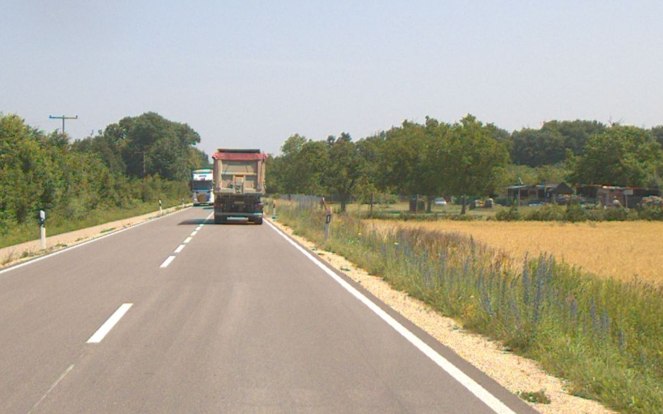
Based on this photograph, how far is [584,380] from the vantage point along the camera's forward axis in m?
10.1

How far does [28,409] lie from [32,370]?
1.87 m

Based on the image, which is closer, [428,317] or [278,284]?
[428,317]

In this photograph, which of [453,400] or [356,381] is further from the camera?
[356,381]

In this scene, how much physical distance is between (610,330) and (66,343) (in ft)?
18.1

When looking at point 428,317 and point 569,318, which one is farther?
point 428,317

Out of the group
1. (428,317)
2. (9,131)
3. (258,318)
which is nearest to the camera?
(258,318)

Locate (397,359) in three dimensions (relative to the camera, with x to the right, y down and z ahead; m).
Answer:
(0.62, 1.37, 10.85)

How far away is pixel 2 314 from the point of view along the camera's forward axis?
48.8 ft

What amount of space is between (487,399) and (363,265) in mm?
17420

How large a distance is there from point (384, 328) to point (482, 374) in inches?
130

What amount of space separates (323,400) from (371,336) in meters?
4.02

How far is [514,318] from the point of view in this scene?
496 inches

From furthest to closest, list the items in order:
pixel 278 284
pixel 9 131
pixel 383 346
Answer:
pixel 9 131
pixel 278 284
pixel 383 346

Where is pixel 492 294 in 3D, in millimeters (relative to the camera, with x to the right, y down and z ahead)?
(2197, 1141, 15862)

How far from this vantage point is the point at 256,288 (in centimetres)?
1862

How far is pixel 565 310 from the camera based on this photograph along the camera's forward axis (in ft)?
43.2

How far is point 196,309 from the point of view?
15.1m

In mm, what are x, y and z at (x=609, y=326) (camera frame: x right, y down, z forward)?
(2783, 1141, 11676)

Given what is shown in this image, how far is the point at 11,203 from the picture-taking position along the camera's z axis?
154 ft

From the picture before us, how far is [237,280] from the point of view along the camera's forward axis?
20220mm

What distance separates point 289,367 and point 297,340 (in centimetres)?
213

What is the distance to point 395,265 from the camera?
22561 millimetres
